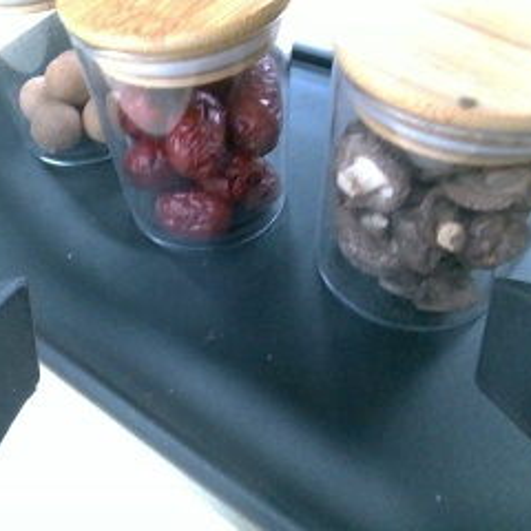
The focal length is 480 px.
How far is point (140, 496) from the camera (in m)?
0.143
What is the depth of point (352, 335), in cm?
15.8
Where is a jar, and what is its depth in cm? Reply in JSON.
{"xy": [490, 87], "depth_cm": 9.2}
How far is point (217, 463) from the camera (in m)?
0.138
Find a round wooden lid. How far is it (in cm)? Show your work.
Position in the image: (158, 27)
Endpoints: (67, 28), (262, 28)
Apparent span = 262 − 67 = 195 px
Actual span ≈ 4.9 cm
Distance from the camera = focal length × actual span ÷ apparent span = 480 × 4.9 ÷ 195 = 12.1 cm
